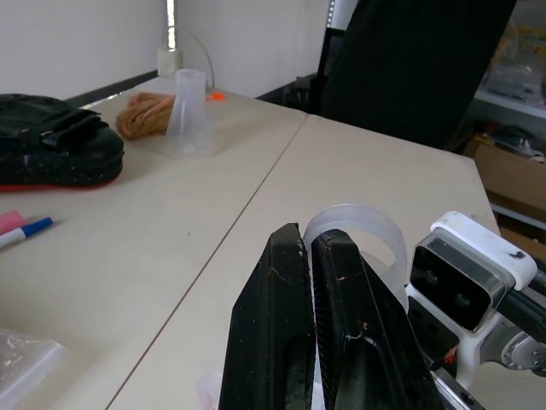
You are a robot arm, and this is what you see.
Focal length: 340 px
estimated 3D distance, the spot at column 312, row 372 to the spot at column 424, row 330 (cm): 14.6
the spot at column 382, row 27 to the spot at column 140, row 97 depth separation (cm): 24.2
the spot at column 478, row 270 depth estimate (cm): 14.8
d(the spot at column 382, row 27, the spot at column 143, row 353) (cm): 89.3
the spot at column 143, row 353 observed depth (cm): 29.1
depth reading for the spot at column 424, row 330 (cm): 18.0
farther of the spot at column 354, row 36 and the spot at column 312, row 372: spot at column 354, row 36
